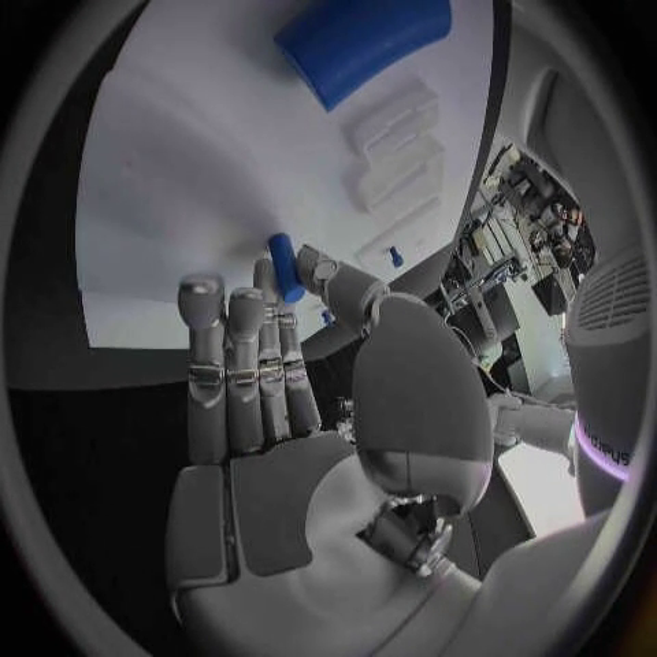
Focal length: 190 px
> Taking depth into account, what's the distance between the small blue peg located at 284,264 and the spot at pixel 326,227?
around 5.9cm
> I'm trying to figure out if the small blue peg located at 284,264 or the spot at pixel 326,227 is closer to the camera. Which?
the small blue peg located at 284,264
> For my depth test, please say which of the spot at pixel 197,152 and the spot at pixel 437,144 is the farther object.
the spot at pixel 437,144
